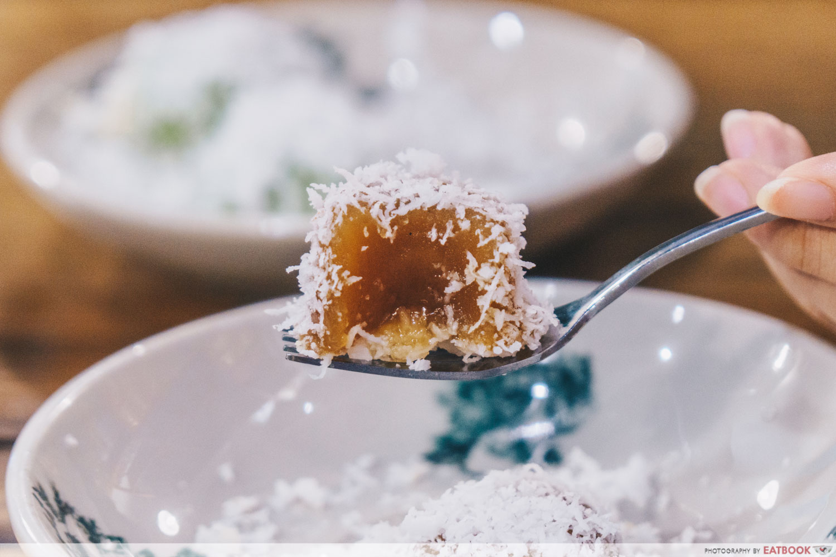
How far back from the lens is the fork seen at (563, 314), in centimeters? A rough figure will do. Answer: 22 cm
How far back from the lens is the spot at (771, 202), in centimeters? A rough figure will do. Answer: 21 cm
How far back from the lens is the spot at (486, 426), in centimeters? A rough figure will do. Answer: 24 cm
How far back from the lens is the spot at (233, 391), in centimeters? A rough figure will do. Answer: 23 cm
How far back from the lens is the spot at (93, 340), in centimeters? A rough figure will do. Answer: 29 cm
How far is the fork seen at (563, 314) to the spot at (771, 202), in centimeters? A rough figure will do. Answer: 4 cm
